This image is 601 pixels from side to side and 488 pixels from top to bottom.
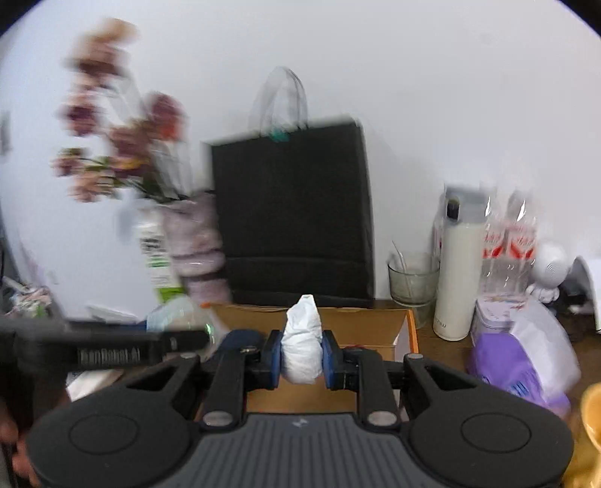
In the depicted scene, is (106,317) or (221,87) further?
(106,317)

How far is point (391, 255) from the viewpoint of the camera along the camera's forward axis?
0.489 metres

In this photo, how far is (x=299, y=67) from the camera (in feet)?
1.261

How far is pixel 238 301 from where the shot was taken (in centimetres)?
51.0

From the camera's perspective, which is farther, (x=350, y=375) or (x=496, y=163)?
(x=496, y=163)

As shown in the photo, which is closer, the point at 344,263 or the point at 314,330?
the point at 314,330

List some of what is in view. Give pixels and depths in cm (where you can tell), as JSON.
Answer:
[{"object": "purple tissue pack", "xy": [514, 360], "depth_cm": 23.0}, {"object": "glass", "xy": [411, 281]}, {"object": "white flask", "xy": [456, 277], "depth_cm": 34.1}, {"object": "crumpled white tissue", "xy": [302, 347], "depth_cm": 11.6}]

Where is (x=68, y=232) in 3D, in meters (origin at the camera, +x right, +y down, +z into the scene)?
(-0.947, -0.153, 0.828)

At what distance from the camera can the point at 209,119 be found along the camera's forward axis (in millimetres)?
471

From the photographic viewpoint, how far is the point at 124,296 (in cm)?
84.7

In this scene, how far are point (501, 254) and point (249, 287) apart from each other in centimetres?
43.9

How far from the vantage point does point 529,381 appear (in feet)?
0.641

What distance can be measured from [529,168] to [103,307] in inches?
54.98

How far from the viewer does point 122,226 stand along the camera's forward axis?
2.301 feet

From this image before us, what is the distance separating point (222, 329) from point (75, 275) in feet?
3.286

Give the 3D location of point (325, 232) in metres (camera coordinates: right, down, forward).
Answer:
(0.033, -0.054, 0.397)

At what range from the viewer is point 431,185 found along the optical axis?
0.415 meters

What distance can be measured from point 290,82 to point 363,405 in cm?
49.3
